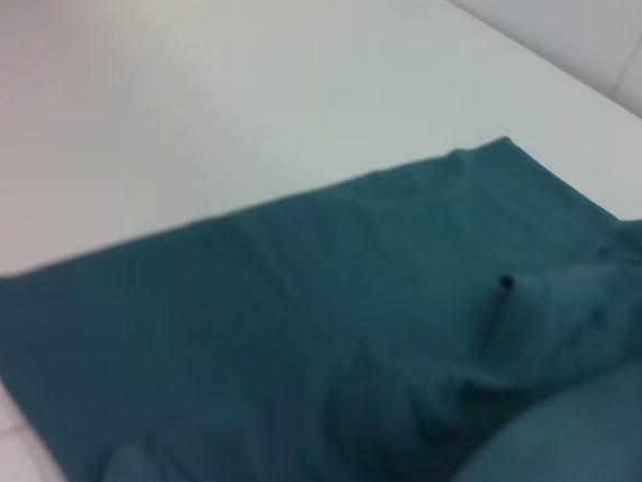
camera-to-point (168, 2) distance:
32.2 inches
foreground pick, point (209, 414) vs point (575, 287):
Point (209, 414)
point (441, 1) vs point (357, 143) depth delta:
16.9 inches
farther from viewpoint point (206, 274) vs point (296, 475):
Point (206, 274)
real distance point (209, 414) to point (575, 287):
12.0 inches
true distance point (168, 2) to point (206, 274):
19.4 inches
